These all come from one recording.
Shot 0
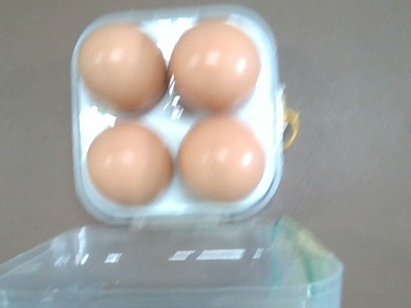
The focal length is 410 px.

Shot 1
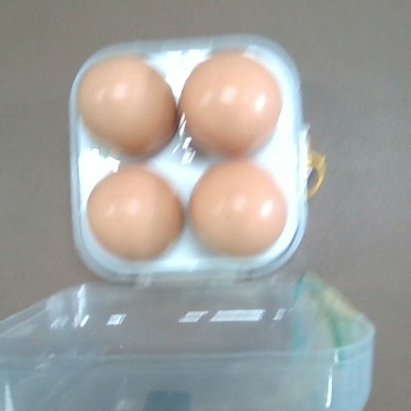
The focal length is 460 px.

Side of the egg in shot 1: left.
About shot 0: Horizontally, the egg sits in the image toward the left.
